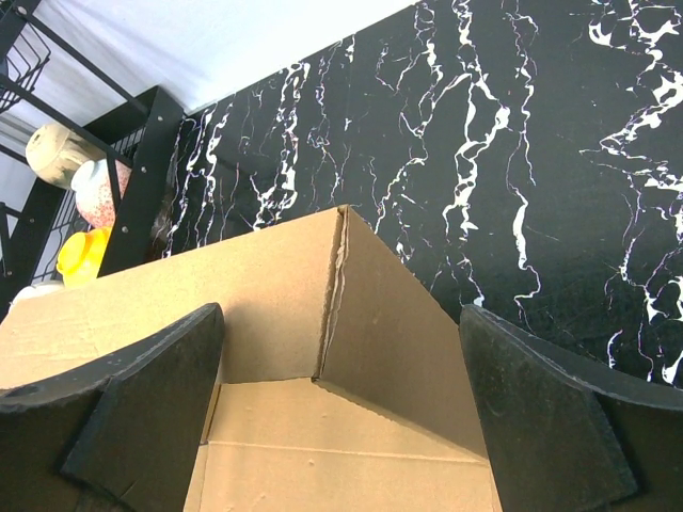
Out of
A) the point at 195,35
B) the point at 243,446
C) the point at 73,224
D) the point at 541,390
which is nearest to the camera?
the point at 541,390

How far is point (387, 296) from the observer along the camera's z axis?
0.161 m

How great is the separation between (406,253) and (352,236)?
7.70 inches

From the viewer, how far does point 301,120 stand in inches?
18.62

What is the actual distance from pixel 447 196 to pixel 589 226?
104mm

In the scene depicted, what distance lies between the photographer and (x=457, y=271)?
0.999 ft

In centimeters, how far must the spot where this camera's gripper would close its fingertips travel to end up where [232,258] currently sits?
4.8

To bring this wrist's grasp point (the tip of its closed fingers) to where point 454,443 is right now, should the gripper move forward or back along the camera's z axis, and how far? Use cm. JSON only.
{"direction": "forward", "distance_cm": 4.9}

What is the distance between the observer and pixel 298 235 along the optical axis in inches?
5.80

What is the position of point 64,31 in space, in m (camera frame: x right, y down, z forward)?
(-0.367, -0.299, 0.540)

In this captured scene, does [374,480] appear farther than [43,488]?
Yes

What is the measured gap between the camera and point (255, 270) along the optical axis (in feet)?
0.496

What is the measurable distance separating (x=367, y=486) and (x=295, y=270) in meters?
0.207

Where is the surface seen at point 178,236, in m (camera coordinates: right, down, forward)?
(-0.212, -0.031, 0.528)

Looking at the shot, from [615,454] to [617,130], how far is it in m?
0.280

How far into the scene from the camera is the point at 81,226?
66.6 cm

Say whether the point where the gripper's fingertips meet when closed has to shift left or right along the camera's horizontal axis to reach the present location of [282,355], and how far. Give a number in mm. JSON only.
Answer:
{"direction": "left", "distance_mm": 18}

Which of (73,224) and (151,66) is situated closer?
(151,66)

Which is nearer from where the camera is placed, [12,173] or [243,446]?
[243,446]

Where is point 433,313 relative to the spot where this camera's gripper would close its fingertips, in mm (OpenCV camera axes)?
(44, 6, 52)

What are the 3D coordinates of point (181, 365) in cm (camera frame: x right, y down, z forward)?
(-4.4, 2.8, 11.1)

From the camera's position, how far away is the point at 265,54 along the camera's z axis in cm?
54.3

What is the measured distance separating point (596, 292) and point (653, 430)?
222mm

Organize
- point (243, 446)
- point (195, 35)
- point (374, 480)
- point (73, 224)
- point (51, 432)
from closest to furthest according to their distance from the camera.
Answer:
point (51, 432)
point (374, 480)
point (243, 446)
point (195, 35)
point (73, 224)

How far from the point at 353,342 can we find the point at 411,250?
0.677ft

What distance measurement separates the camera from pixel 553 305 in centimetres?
26.1

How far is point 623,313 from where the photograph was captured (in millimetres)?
239
